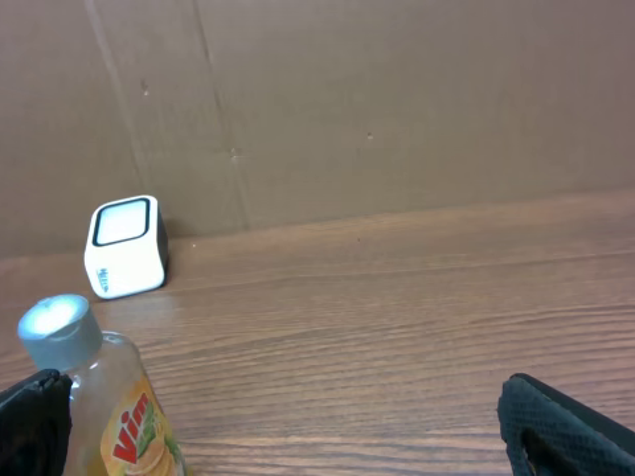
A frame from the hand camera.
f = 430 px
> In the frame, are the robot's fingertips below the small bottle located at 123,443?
No.
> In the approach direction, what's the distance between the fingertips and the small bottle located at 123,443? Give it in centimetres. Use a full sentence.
The remaining forward travel before the fingers are even with the small bottle located at 123,443 is 8 cm.
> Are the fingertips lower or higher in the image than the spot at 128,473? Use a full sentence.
The fingertips are higher in the image.
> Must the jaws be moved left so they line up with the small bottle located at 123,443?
Yes.
